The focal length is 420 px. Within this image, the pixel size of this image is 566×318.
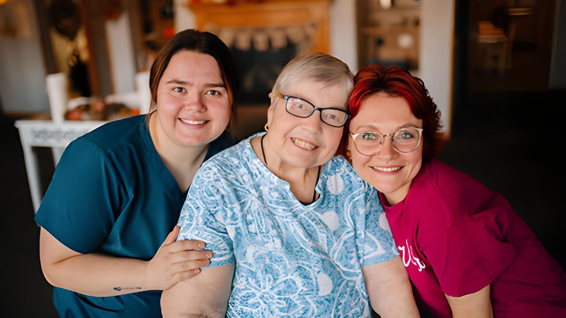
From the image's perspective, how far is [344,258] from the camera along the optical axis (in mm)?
949

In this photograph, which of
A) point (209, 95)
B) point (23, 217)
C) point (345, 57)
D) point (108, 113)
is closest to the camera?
point (209, 95)

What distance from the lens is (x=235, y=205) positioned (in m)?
0.86

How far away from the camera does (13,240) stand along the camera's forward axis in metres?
1.76

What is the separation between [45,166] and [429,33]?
11.2ft

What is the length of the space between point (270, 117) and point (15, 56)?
2840mm

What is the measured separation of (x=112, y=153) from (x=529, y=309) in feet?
3.26

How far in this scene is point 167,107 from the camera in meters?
1.01

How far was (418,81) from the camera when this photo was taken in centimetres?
90

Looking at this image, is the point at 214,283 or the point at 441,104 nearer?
the point at 214,283

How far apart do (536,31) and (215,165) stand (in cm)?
92

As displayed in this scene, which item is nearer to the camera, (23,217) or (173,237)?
(173,237)

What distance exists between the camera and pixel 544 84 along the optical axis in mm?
1180

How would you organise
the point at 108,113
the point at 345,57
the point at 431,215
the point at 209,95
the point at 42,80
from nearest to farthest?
the point at 431,215 < the point at 209,95 < the point at 108,113 < the point at 42,80 < the point at 345,57

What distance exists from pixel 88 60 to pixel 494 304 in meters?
5.13

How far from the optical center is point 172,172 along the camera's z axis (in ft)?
3.61

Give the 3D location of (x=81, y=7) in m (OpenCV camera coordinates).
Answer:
(-2.30, -1.73, 4.78)

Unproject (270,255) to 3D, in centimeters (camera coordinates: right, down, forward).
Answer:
(-3, 20, 88)

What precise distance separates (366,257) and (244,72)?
406 centimetres

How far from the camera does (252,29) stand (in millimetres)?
4730

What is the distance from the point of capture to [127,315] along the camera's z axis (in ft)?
3.55

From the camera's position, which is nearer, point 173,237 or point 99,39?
point 173,237

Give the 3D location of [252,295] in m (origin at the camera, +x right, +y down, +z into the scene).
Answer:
(-0.06, 0.29, 0.90)
